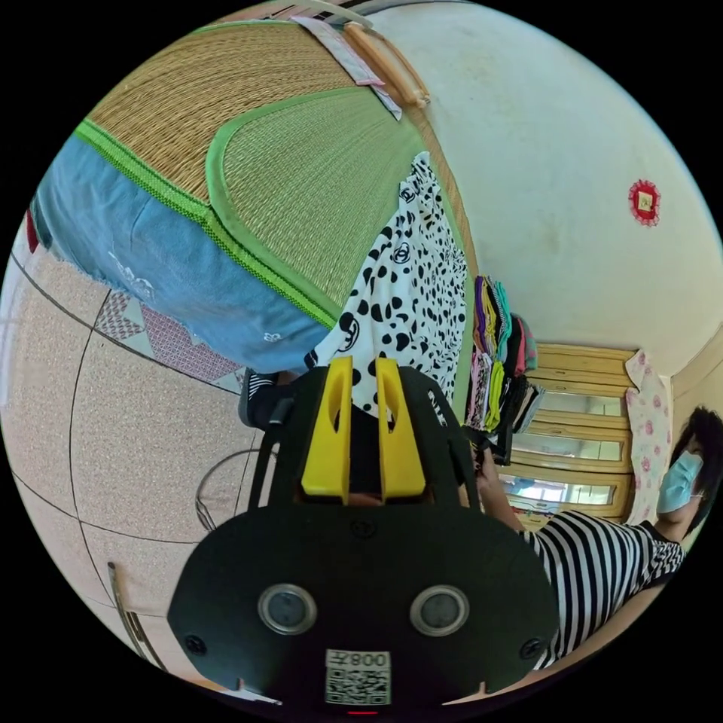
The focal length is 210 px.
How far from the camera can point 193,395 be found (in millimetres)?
559

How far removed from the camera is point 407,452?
0.07 metres

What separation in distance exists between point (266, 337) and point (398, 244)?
28.8cm

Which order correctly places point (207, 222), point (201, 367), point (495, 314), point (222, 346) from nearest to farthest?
point (207, 222) < point (222, 346) < point (201, 367) < point (495, 314)

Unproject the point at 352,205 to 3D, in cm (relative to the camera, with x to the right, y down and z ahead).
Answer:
(-1.4, -23.0, 25.0)

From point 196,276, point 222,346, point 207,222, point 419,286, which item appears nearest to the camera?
point 207,222

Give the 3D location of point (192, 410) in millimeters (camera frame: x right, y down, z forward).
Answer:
(-560, 140, 555)

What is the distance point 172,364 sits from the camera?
1.629 feet

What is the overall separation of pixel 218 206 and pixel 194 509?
3.062 ft

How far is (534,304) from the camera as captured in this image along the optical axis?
1.28 m

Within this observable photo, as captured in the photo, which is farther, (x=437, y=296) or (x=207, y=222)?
(x=437, y=296)

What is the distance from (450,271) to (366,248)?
477 mm

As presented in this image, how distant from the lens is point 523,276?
3.617 feet

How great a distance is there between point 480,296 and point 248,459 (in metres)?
1.40

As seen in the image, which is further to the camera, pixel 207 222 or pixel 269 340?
pixel 269 340

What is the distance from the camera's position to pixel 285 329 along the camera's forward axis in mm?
233

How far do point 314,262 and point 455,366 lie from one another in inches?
24.43

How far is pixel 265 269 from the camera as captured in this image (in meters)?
0.17

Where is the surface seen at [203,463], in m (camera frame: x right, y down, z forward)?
(-0.565, 0.340, 0.579)

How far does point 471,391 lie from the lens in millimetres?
1062

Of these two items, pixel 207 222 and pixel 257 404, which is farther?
pixel 257 404

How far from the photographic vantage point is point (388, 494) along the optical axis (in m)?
0.06

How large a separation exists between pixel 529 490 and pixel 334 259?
213.0 centimetres
